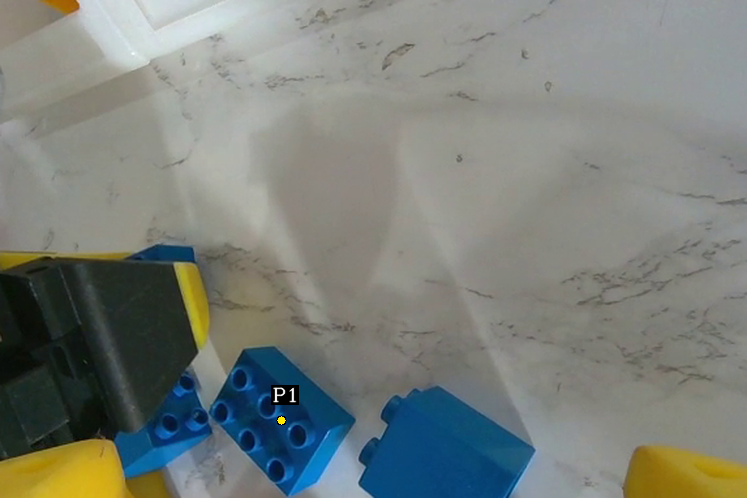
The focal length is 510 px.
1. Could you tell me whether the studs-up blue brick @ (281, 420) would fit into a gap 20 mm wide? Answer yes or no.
No
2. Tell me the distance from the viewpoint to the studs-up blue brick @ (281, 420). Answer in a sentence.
It's 186 mm away.
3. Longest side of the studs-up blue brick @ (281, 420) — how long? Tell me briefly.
50 mm, roughly.
